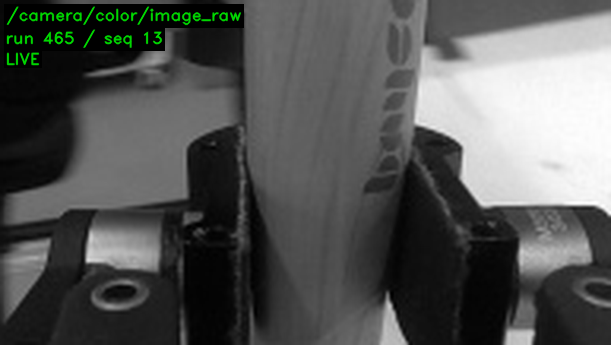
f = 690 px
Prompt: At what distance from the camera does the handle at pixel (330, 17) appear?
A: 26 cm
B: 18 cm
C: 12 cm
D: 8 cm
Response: D

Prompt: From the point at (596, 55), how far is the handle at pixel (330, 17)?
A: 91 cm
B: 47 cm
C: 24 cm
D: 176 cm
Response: B

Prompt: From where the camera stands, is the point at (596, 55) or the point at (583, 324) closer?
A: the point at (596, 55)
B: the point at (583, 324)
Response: B

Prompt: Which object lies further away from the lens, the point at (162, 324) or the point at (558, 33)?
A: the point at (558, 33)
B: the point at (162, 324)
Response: A

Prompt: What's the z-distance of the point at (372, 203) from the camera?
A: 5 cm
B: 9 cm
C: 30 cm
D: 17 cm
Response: B

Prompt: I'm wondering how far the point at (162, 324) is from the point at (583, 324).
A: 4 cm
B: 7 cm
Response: A

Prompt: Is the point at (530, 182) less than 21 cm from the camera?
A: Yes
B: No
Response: B

